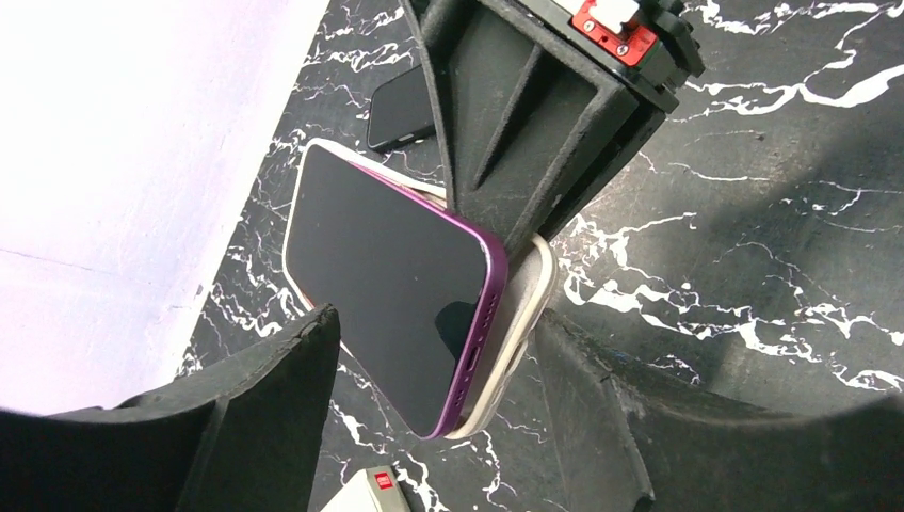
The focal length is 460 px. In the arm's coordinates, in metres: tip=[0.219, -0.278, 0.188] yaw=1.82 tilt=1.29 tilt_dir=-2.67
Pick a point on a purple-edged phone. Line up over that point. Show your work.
Purple-edged phone: pixel (384, 256)
Going straight down, the gripper lands at: (436, 315)
Offset right in the picture ≈ -0.023 m
Offset up in the picture ≈ 0.024 m
Picture right, in the arm's axes = (cos(yaw), sin(yaw)) = (cos(1.82), sin(1.82)) = (-0.247, 0.969)
Picture up, in the arm's axes = (-sin(yaw), cos(yaw)) = (-0.969, -0.247)
Move = offset right × picture right + offset up × picture up = -0.023 × (-0.247, 0.969) + 0.024 × (-0.969, -0.247) = (-0.018, -0.028) m
New position = tip + move = (0.219, -0.278) + (-0.018, -0.028) = (0.201, -0.306) m
Distance to move = √((-0.018)² + (-0.028)²) = 0.033 m
Lined up before the move (within 0.02 m)? 0.033 ≥ 0.02, so no
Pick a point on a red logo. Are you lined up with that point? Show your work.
Red logo: pixel (384, 480)
Going straight down, the gripper lands at: (436, 315)
Offset right in the picture ≈ -0.175 m
Offset up in the picture ≈ -0.076 m
Picture right, in the arm's axes = (cos(yaw), sin(yaw)) = (cos(1.82), sin(1.82)) = (-0.247, 0.969)
Picture up, in the arm's axes = (-sin(yaw), cos(yaw)) = (-0.969, -0.247)
Move = offset right × picture right + offset up × picture up = -0.175 × (-0.247, 0.969) + (-0.076) × (-0.969, -0.247) = (0.117, -0.151) m
New position = tip + move = (0.219, -0.278) + (0.117, -0.151) = (0.336, -0.429) m
Distance to move = √(0.117² + (-0.151)²) = 0.191 m
Lined up (within 0.02 m)? 0.191 ≥ 0.02, so no
